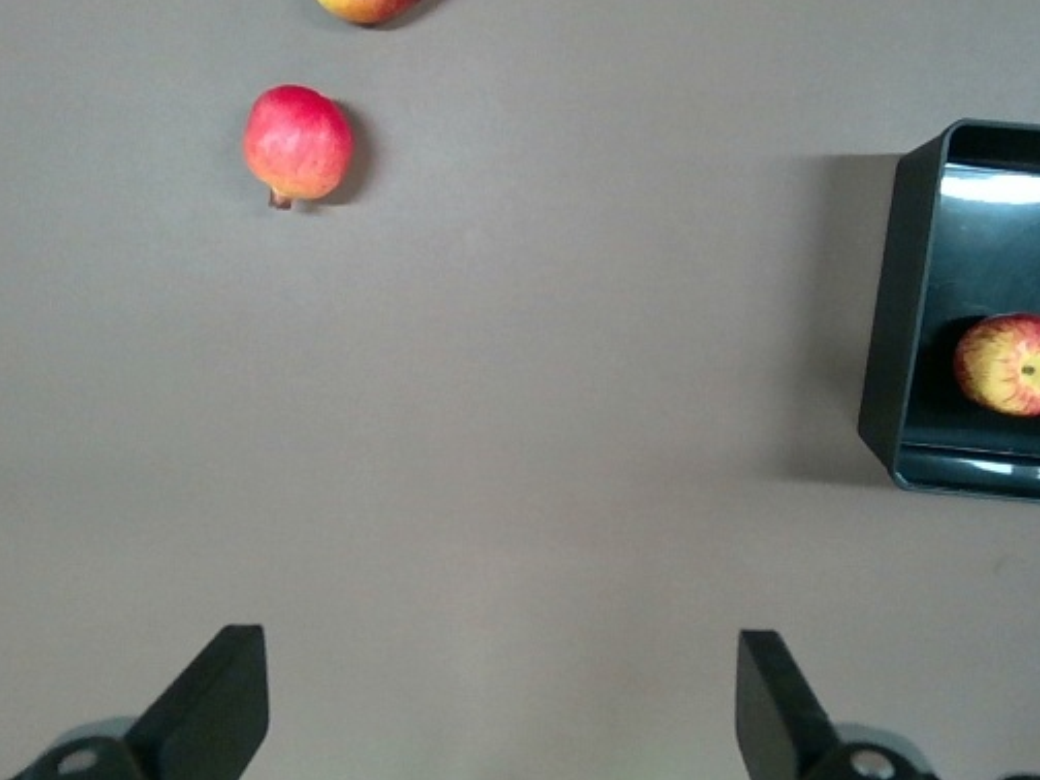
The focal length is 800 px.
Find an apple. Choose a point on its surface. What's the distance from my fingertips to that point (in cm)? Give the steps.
Where the fingertips would meet: at (501, 670), depth ≈ 16.4 cm
Apple: at (1014, 360), depth ≈ 55.1 cm
Ahead = object depth - fingertip depth = 55.1 - 16.4 = 38.7 cm
Right of the fingertips ≈ 33.2 cm
Down from the fingertips ≈ -6.8 cm
Total distance = sqrt(ahead^2 + right^2 + down^2) = sqrt(38.7^2 + 33.2^2 + (-6.8)^2) = 51.4 cm
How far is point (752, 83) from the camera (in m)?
0.594
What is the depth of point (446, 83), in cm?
60.6
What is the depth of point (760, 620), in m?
0.655
